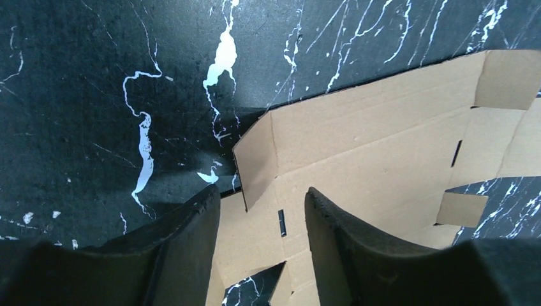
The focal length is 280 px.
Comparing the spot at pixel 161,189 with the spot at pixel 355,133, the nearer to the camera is the spot at pixel 161,189.
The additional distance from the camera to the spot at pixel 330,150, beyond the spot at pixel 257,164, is 36 mm.
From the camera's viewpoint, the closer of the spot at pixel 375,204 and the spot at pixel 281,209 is the spot at pixel 281,209.
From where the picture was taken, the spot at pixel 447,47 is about 188 mm away.
